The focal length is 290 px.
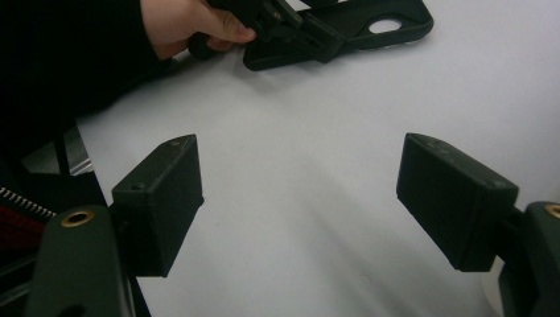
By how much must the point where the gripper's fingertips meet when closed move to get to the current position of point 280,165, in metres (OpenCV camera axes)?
(-0.008, -0.001, 0.086)

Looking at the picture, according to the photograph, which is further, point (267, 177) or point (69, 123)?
point (69, 123)

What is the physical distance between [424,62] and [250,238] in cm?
18.9

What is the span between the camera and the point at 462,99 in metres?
0.20

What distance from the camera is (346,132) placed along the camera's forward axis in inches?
7.97

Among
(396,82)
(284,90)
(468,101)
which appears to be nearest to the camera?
(468,101)

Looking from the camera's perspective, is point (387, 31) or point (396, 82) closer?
point (396, 82)

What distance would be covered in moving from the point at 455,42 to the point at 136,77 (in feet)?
0.96

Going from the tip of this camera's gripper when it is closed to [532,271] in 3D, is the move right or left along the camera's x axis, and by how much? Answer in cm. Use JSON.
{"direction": "right", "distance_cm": 4.4}

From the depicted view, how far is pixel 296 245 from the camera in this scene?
0.16 m

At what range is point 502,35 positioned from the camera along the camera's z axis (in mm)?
224

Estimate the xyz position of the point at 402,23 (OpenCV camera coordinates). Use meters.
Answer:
(0.112, -0.123, 0.260)

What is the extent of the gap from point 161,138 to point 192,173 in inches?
6.63

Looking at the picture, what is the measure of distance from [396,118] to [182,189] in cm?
16.2

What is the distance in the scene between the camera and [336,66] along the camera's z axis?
24.7 cm

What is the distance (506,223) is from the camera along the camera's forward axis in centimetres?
7.1

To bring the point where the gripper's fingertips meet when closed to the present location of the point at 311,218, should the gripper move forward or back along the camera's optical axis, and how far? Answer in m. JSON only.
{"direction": "forward", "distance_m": 0.058}

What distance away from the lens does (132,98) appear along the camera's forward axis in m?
0.29

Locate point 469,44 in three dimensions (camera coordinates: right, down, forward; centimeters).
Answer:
(15.1, -9.1, 22.7)

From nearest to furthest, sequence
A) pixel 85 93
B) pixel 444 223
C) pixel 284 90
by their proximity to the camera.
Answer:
pixel 444 223 → pixel 284 90 → pixel 85 93

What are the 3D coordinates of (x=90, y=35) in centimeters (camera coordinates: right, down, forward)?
(-16.2, -10.6, 24.4)

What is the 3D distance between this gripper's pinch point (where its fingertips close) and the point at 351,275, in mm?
70

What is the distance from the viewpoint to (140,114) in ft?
0.89

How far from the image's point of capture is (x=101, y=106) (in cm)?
29.4

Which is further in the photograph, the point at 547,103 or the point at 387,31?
the point at 387,31

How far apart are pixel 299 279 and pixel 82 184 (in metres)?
0.20

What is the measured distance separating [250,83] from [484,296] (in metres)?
0.22
